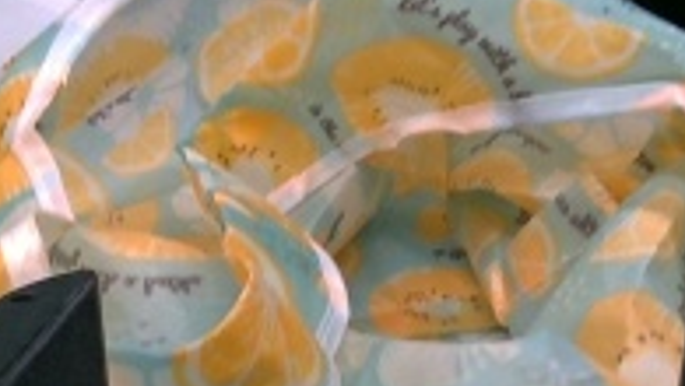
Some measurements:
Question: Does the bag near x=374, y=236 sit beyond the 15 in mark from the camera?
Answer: No.

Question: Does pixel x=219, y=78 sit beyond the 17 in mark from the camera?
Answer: No.

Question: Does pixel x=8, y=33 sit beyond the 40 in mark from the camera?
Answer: No.

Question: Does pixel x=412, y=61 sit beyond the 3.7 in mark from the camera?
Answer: Yes.

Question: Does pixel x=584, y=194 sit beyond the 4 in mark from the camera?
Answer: Yes.

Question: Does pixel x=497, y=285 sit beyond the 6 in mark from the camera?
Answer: Yes.

